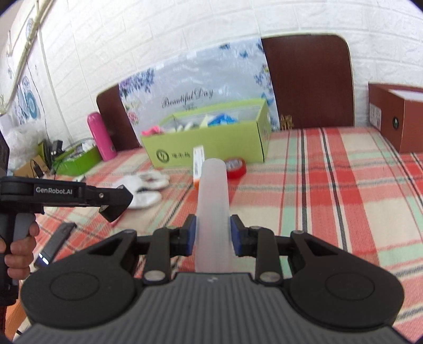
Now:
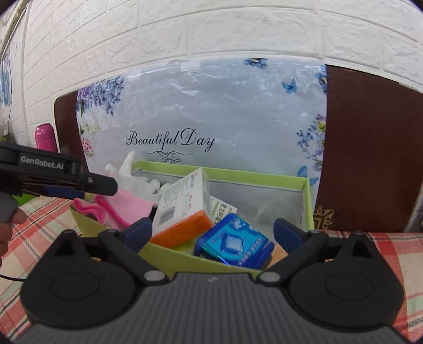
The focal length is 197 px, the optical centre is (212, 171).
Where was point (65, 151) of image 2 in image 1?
[112, 129]
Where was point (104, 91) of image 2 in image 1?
[141, 79]
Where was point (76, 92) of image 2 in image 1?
[116, 85]
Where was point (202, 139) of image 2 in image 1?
[206, 92]
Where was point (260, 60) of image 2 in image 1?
[226, 44]
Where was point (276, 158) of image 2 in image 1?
[247, 92]
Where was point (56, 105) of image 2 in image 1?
[99, 99]
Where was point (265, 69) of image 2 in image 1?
[230, 48]
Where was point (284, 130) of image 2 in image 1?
[247, 77]
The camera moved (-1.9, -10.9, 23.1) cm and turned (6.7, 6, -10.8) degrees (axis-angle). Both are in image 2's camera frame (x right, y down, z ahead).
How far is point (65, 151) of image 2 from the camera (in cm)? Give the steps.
In image 1: (112, 129)
Lens distortion: too large to triangulate
Depth by eye ≈ 44.6 cm
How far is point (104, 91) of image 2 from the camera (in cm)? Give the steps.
In image 1: (141, 79)
Lens distortion: too large to triangulate
Depth by eye ≈ 31.5 cm
